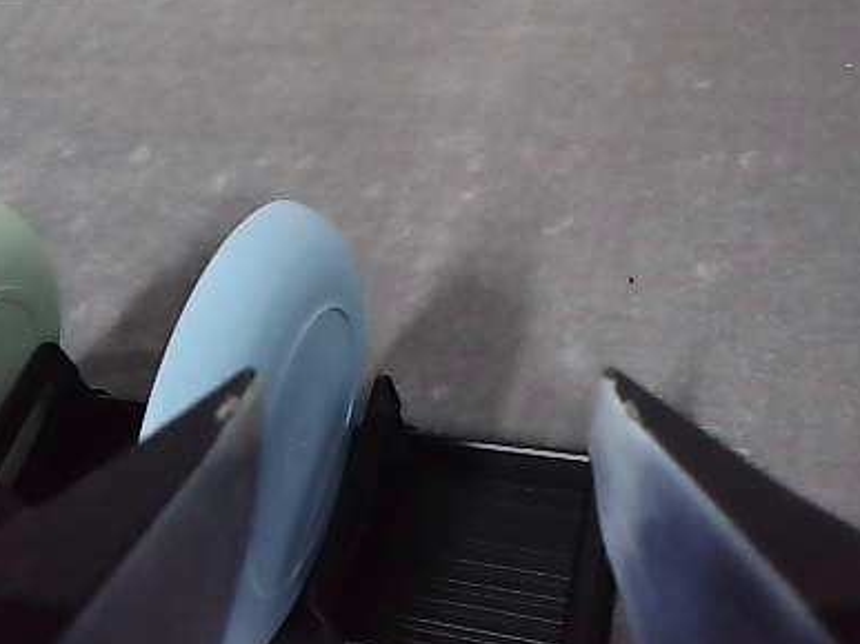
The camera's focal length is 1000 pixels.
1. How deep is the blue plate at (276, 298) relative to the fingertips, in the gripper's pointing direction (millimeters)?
Approx. 212 mm
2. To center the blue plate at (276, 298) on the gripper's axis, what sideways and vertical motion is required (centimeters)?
5.6 cm to the left, 9.3 cm down
